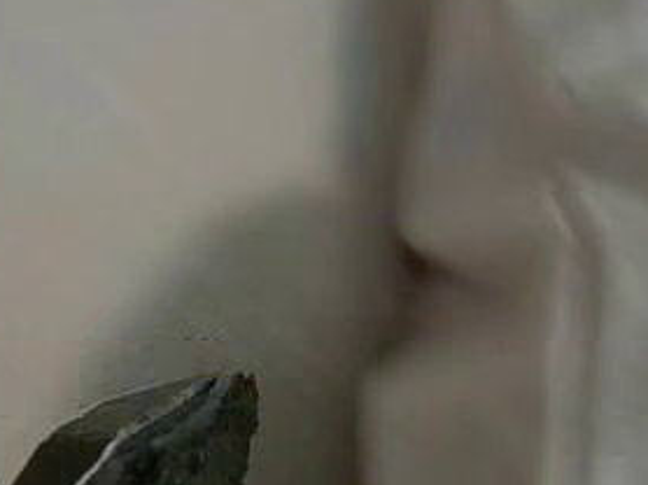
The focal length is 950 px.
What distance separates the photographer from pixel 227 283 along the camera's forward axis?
0.22m

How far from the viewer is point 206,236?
0.727ft

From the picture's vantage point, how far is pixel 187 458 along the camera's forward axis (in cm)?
8.6

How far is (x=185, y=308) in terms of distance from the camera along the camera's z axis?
20.7 centimetres

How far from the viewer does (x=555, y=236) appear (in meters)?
0.24

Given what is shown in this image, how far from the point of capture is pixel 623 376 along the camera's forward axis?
0.20 metres

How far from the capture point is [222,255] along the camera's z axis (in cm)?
22.3

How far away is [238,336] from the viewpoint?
21.5 centimetres
